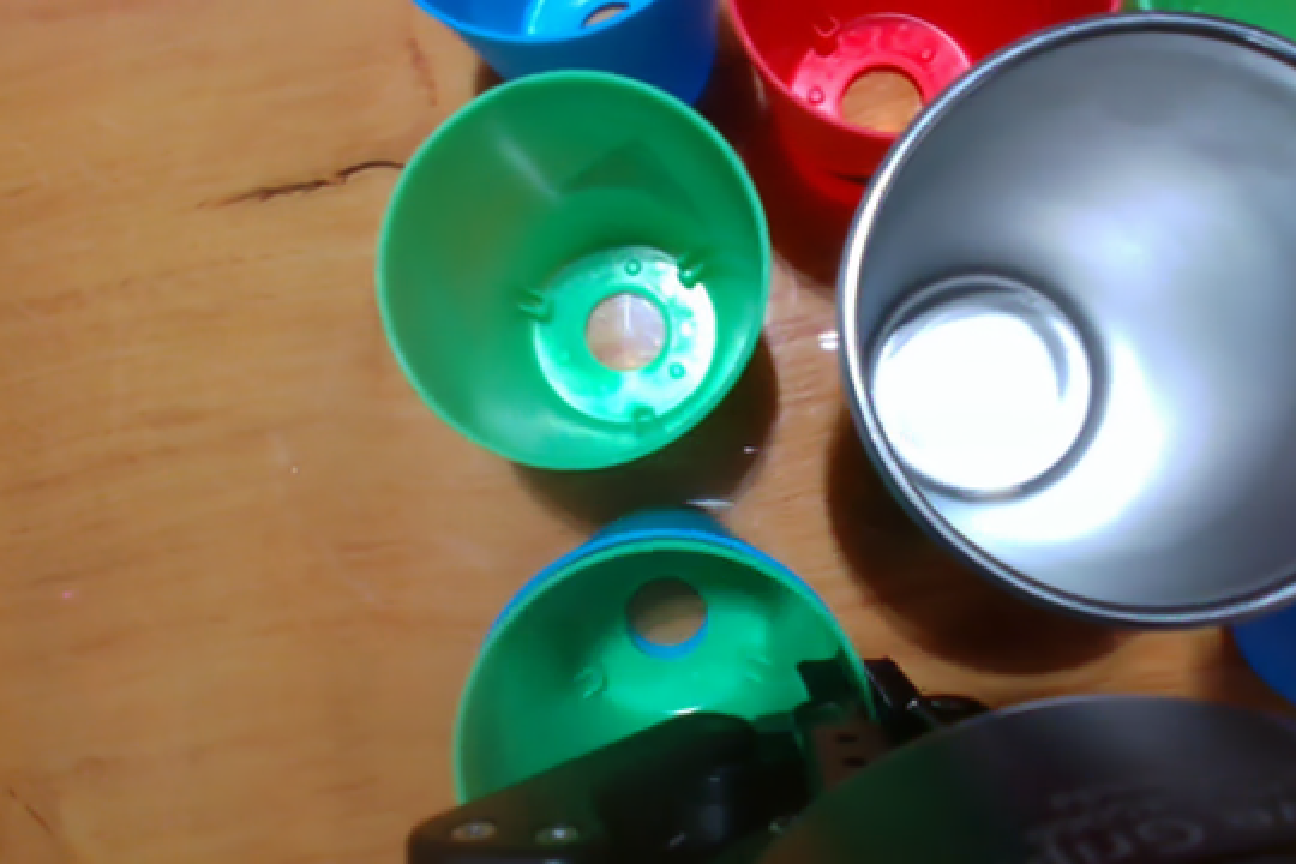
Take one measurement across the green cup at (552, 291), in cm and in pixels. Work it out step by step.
True size ≈ 7.8 cm
Edge pixels: (434, 410), (714, 130)
Size in pixels = √((714 - 434)² + (410 - 130)²) = 396 px
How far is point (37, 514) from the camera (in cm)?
31.1
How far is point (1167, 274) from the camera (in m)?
0.239
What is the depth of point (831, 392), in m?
0.297
